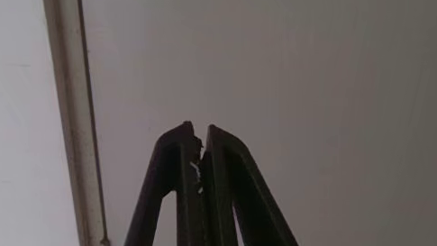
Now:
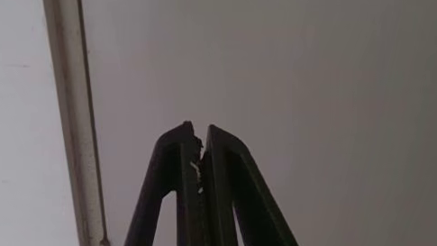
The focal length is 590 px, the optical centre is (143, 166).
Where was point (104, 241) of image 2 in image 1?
[105, 240]
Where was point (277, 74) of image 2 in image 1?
[277, 73]
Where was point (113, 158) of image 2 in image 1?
[114, 157]
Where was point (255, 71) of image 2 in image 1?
[255, 70]
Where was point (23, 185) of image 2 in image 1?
[24, 184]
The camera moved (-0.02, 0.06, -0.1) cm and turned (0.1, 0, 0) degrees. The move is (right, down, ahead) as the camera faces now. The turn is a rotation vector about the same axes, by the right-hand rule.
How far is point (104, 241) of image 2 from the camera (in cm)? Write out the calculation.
Same point in image 1: (105, 240)
Lens distortion: small
With the camera's turn undone = (105, 240) rotated by (-0.1, 0, 0) degrees = (105, 241)
Shift in x = 105 - 104 = 1 px, too small to triangulate
Depth by eye ≈ 94.1 cm
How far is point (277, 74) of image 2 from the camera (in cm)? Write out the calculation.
Same point in image 1: (277, 73)
Lens distortion: small
With the camera's turn undone = (277, 73) rotated by (-0.1, 0, 0) degrees = (277, 74)
Shift in x = 277 - 277 = 0 px, too small to triangulate
Depth by eye ≈ 69.3 cm
